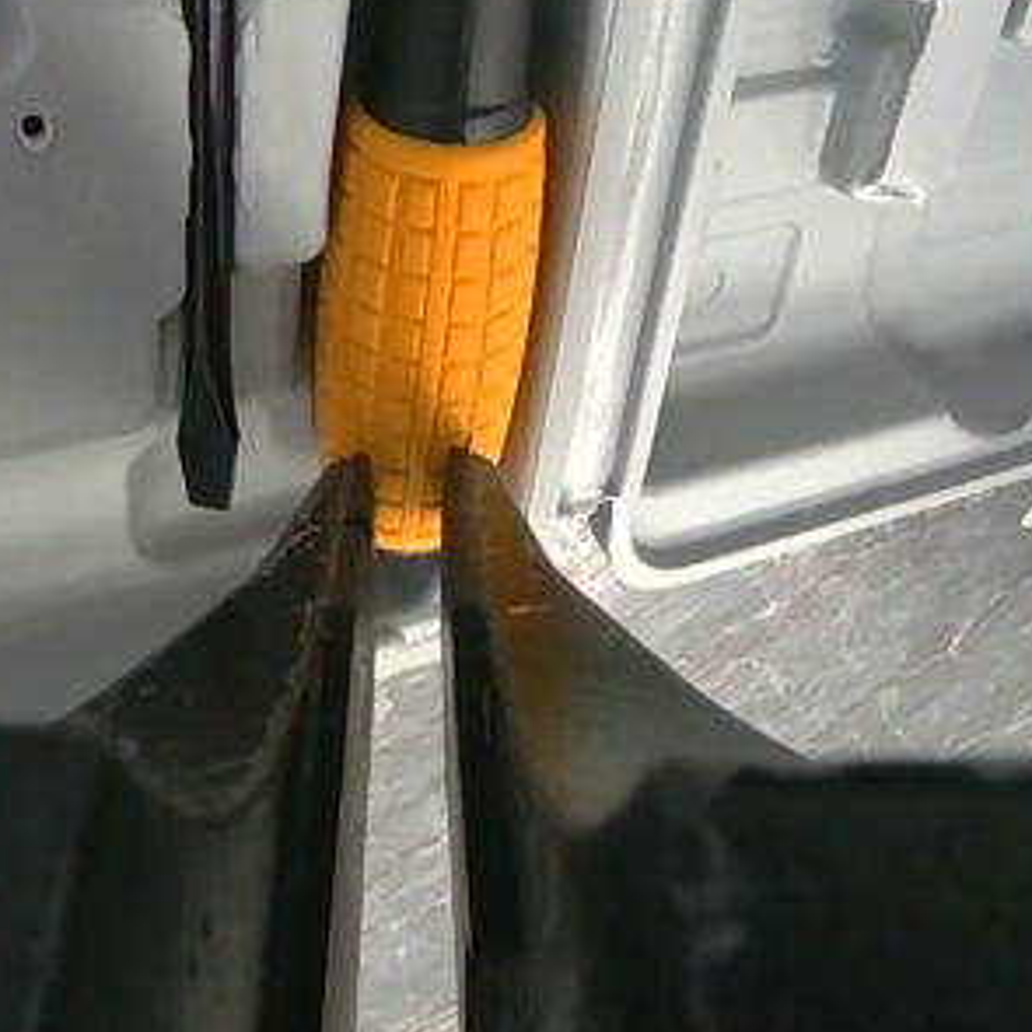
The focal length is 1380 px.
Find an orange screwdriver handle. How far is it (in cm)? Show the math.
Pixel: (439, 225)
Opposite edges: (320, 320), (526, 337)
Span in the image = sqrt((526 - 320)**2 + (337 - 320)**2) = 207 px
Actual span ~ 2.1 cm
Depth = focal length * actual span / span in the image = 1380 * 2.1 / 207 = 14.0 cm
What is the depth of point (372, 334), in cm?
13.6
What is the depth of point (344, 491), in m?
0.134
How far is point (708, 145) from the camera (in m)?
0.142
